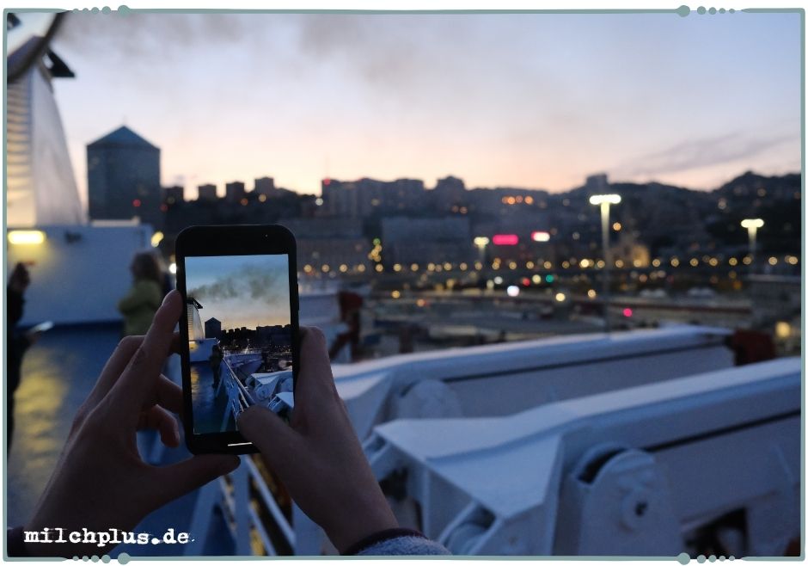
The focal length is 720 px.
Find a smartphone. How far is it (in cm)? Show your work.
Position in the image: (236, 329)
Edge pixels: (228, 452), (243, 226)
Size in pixels = sqrt((243 - 228)^2 + (452 - 226)^2) = 226 px
Real size: about 14.3 cm
Distance = focal length * real size / size in pixels = 720 * 14.3 / 226 = 45.6 cm
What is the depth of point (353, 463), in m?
0.375
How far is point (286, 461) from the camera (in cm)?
37.5
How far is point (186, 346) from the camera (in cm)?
44.4
